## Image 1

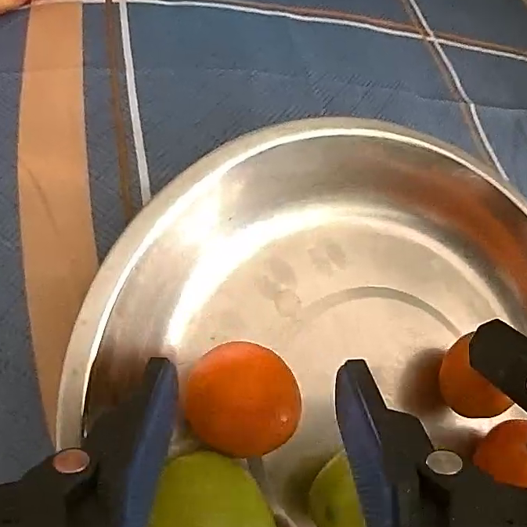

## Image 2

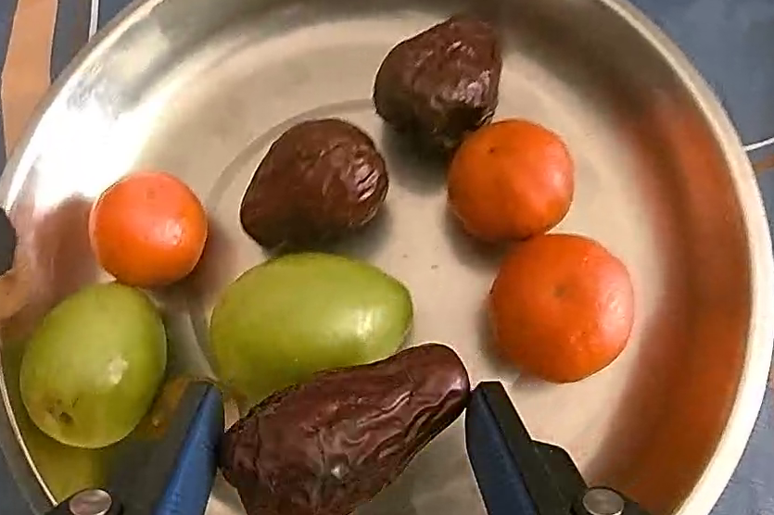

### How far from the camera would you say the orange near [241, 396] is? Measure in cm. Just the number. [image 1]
13.2

